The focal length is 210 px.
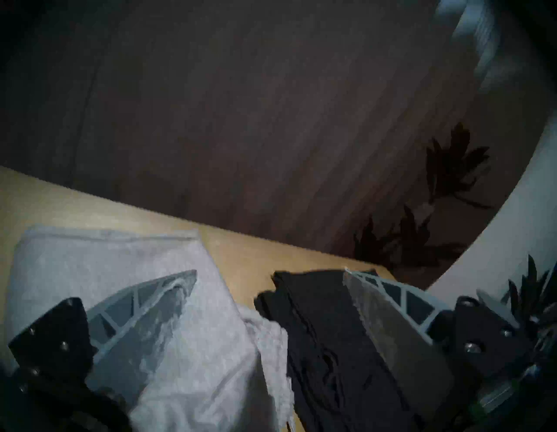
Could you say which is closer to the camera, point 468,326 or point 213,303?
point 468,326

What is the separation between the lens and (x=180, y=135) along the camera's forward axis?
756mm

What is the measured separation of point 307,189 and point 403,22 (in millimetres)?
909

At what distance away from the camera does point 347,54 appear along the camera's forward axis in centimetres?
76.9

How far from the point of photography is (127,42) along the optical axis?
1.698 feet

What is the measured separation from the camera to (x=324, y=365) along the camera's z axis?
26.0 centimetres

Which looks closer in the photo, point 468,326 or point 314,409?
point 468,326

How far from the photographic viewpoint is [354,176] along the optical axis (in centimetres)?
116.2

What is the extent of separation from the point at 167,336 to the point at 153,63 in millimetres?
809

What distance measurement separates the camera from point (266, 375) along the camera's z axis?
7.60 inches

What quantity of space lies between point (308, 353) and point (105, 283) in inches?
9.86

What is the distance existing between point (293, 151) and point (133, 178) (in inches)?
26.46

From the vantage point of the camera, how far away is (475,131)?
1.152 metres

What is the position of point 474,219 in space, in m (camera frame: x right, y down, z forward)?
(1.146, 0.030, 1.030)

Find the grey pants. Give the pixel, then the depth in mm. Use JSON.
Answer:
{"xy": [91, 262], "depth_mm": 164}

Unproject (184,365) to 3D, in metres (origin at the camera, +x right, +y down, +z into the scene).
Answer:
(-0.069, 0.117, 0.147)

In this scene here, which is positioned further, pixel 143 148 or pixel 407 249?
pixel 407 249

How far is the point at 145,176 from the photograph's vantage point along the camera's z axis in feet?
2.599
